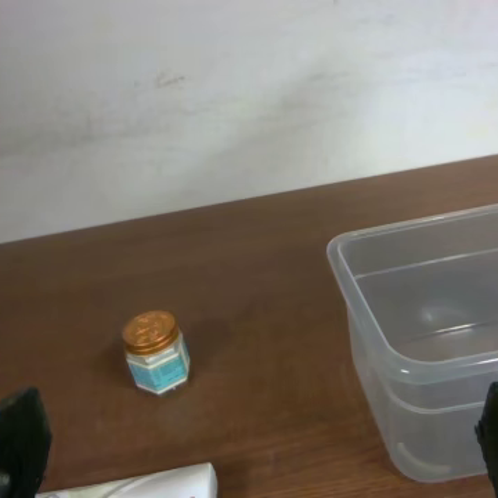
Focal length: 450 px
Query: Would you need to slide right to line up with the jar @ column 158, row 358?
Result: nope
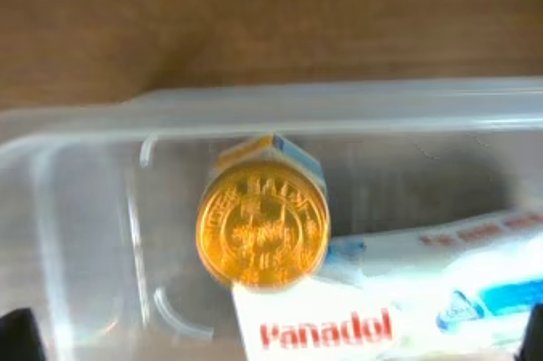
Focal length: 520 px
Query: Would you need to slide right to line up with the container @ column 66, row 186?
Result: nope
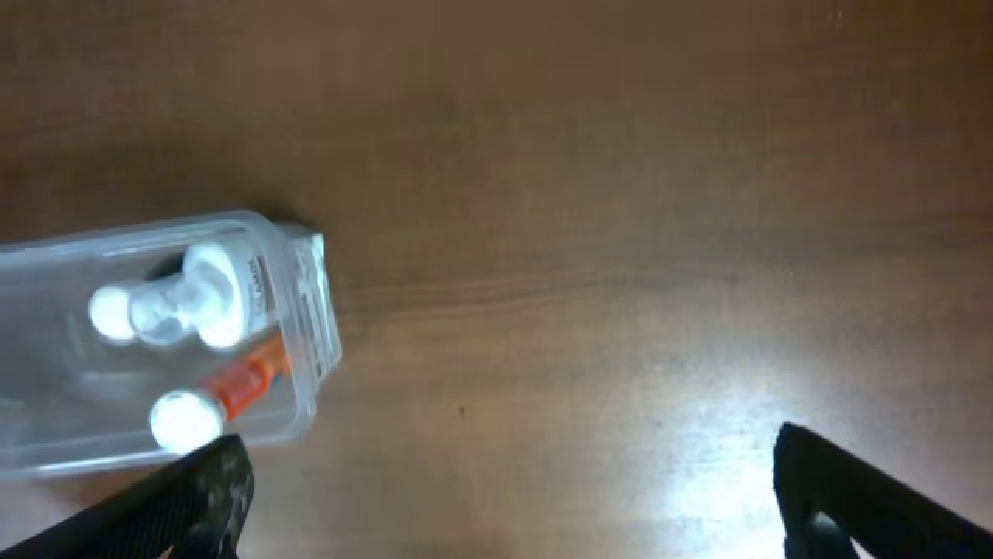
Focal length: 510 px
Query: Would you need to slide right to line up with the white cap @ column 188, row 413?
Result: nope
